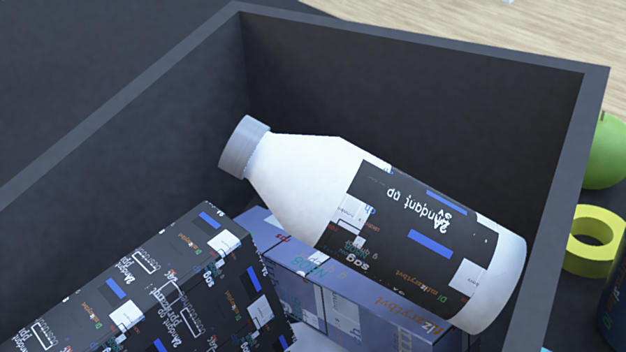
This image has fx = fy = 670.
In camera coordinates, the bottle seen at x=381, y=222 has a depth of 31.1 centimetres.
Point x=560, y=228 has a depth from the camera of 29.7 centimetres.
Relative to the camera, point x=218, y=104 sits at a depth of 48.3 centimetres.
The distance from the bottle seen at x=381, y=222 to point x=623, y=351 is 22.8 centimetres.
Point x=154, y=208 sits 44.0 centimetres from the camera.
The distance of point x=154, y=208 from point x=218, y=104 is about 9.2 centimetres.
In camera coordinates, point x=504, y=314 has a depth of 46.9 centimetres.
